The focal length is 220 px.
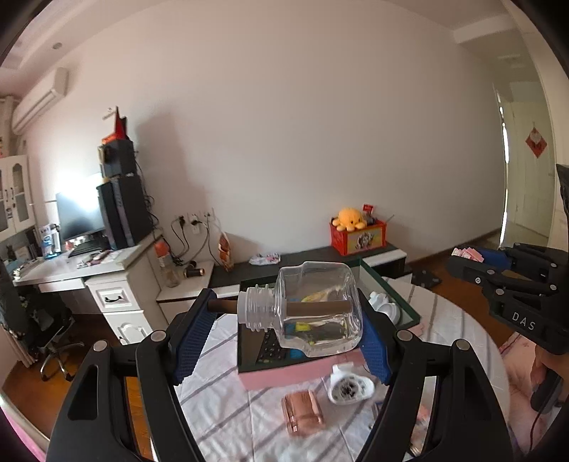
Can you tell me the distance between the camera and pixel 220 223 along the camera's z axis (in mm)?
1324

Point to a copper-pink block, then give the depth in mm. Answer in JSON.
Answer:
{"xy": [302, 412], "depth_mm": 183}

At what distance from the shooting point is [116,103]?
3.208ft

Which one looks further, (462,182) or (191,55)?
(462,182)

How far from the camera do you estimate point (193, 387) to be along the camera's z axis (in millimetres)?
255

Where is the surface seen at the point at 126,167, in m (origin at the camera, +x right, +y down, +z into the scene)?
(-0.837, -0.365, 0.946)

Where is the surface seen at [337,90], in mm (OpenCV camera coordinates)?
(384, -956, 1191)

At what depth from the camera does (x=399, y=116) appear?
129.2 centimetres

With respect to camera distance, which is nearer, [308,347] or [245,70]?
[308,347]

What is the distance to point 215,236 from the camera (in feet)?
4.376

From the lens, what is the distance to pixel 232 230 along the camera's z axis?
134.8 cm

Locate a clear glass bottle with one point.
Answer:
[313, 313]

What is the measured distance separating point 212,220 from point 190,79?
93.9 cm

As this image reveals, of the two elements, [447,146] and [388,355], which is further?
[447,146]

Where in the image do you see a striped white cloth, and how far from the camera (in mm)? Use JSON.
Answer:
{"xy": [228, 402], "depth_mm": 233}

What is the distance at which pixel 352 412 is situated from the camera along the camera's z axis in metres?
0.197

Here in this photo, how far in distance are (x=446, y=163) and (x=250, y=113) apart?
168.0 cm

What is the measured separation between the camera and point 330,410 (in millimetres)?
208

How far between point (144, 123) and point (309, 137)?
1064mm

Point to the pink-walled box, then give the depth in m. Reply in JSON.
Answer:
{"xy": [281, 377], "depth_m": 0.252}

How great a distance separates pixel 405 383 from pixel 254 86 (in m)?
1.449
